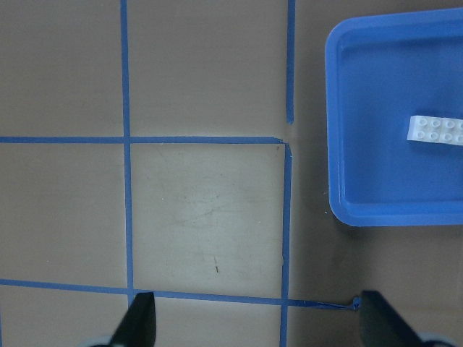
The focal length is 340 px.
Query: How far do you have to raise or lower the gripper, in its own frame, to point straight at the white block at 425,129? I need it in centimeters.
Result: Go 8.4 cm up.
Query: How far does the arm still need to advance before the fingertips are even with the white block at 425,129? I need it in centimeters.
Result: That'd be 28.2 cm.
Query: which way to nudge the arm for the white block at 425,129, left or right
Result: Right, no doubt.
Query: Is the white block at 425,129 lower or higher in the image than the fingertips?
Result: The white block at 425,129 is higher in the image.
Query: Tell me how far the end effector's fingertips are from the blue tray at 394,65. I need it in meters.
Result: I'd put it at 0.402 m.
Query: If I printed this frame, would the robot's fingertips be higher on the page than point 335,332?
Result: Yes.
